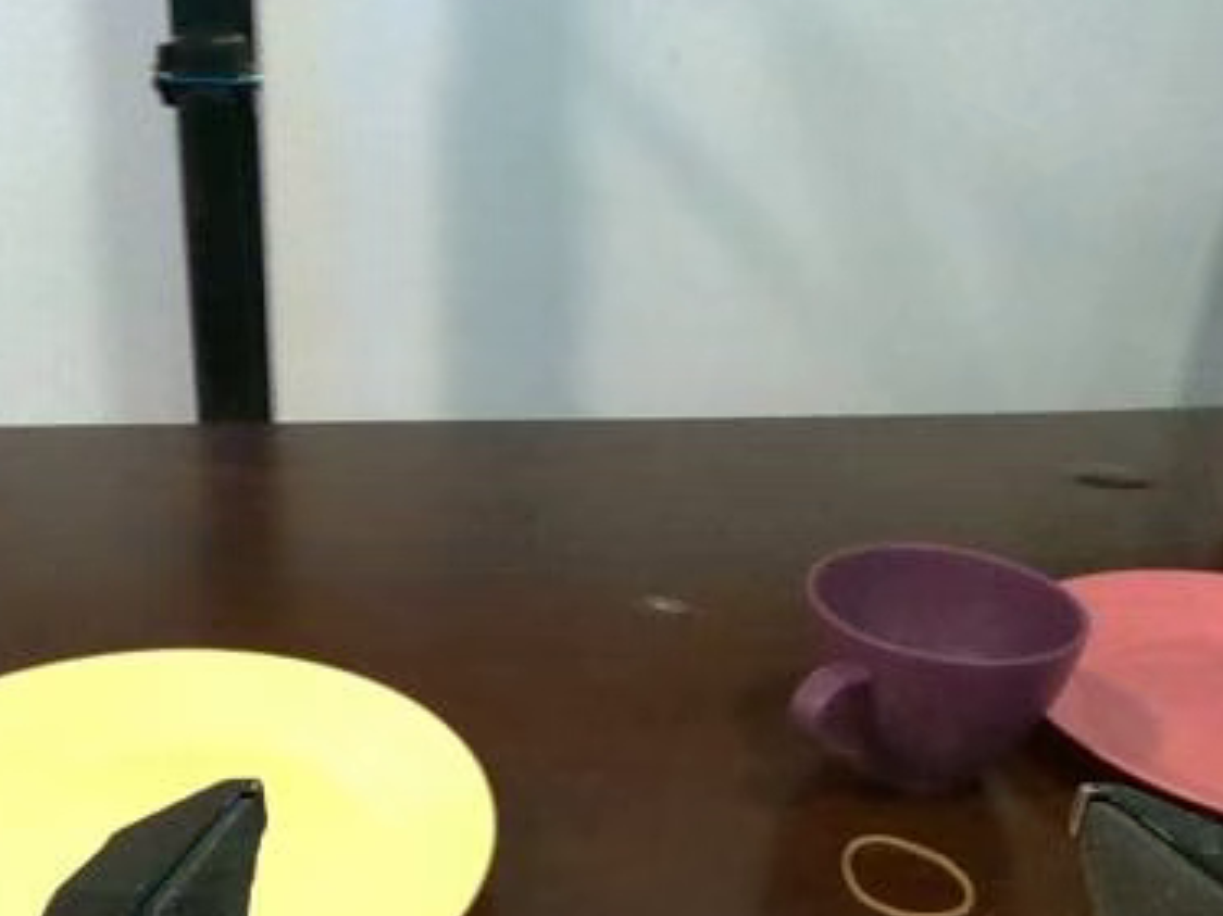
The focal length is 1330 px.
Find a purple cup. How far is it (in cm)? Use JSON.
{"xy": [970, 673], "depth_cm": 39.8}
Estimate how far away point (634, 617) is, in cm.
51.1
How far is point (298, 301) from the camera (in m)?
0.87
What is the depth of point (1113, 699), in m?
0.47
